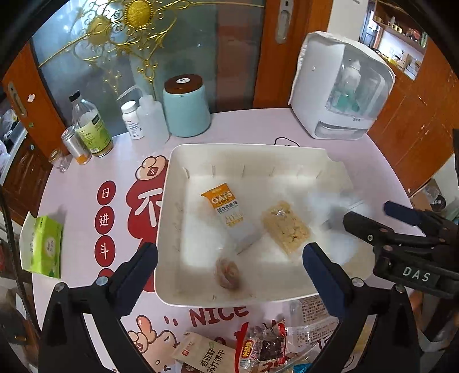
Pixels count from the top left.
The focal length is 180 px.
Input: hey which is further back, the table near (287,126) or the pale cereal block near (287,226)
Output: the table
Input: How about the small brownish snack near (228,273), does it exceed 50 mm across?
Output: no
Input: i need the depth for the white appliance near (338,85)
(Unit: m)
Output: approx. 0.280 m
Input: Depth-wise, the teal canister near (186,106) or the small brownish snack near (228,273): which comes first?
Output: the small brownish snack
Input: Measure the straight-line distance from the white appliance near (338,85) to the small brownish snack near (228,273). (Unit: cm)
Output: approx. 44.2 cm
